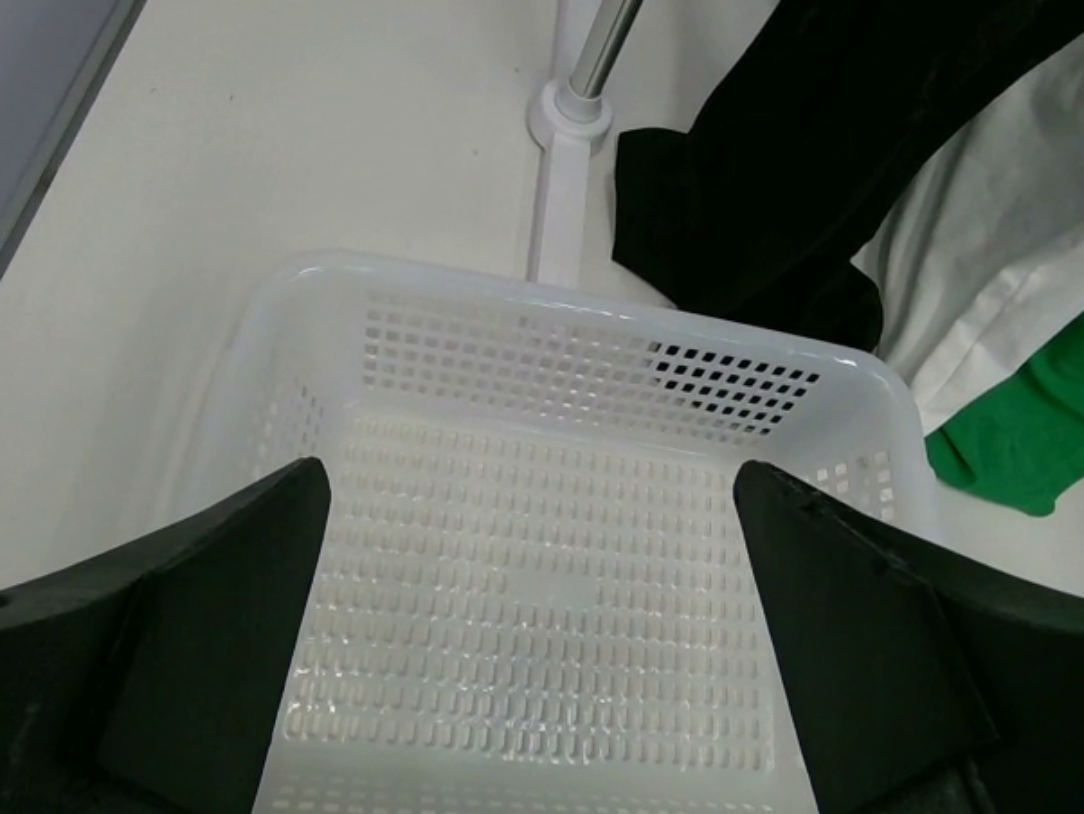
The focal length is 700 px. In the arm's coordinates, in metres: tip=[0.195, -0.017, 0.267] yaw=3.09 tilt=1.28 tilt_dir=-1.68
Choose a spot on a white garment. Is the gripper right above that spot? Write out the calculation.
White garment: at (998, 247)
Where the gripper would land: (436, 607)
Gap right in the picture: about 0.305 m
Gap up in the picture: about 0.202 m
Picture right, in the arm's axes = (cos(yaw), sin(yaw)) = (cos(3.09), sin(3.09)) = (-0.999, 0.052)
Picture up, in the arm's axes = (-sin(yaw), cos(yaw)) = (-0.052, -0.999)
Move = gap right * picture right + gap up * picture up = 0.305 * (-0.999, 0.052) + 0.202 * (-0.052, -0.999) = (-0.315, -0.186) m
New position = tip + move = (0.195, -0.017) + (-0.315, -0.186) = (-0.120, -0.203) m
Distance to move = sqrt((-0.315)^2 + (-0.186)^2) = 0.366 m
Lined up (within 0.02 m)? 0.366 >= 0.02, so no
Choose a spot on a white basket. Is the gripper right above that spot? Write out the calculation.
White basket: at (533, 634)
Where the gripper would land: (436, 607)
Gap right in the picture: about 0.055 m
Gap up in the picture: about -0.012 m
Picture right, in the arm's axes = (cos(yaw), sin(yaw)) = (cos(3.09), sin(3.09)) = (-0.999, 0.052)
Picture up, in the arm's axes = (-sin(yaw), cos(yaw)) = (-0.052, -0.999)
Move = gap right * picture right + gap up * picture up = 0.055 * (-0.999, 0.052) + (-0.012) * (-0.052, -0.999) = (-0.054, 0.015) m
New position = tip + move = (0.195, -0.017) + (-0.054, 0.015) = (0.141, -0.002) m
Distance to move = sqrt((-0.054)^2 + 0.015^2) = 0.056 m
Lined up (within 0.02 m)? 0.056 >= 0.02, so no
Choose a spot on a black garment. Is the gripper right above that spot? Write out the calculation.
Black garment: at (886, 47)
Where the gripper would land: (436, 607)
Gap right in the picture: about 0.197 m
Gap up in the picture: about 0.268 m
Picture right, in the arm's axes = (cos(yaw), sin(yaw)) = (cos(3.09), sin(3.09)) = (-0.999, 0.052)
Picture up, in the arm's axes = (-sin(yaw), cos(yaw)) = (-0.052, -0.999)
Move = gap right * picture right + gap up * picture up = 0.197 * (-0.999, 0.052) + 0.268 * (-0.052, -0.999) = (-0.211, -0.257) m
New position = tip + move = (0.195, -0.017) + (-0.211, -0.257) = (-0.016, -0.274) m
Distance to move = sqrt((-0.211)^2 + (-0.257)^2) = 0.333 m
Lined up (within 0.02 m)? 0.333 >= 0.02, so no
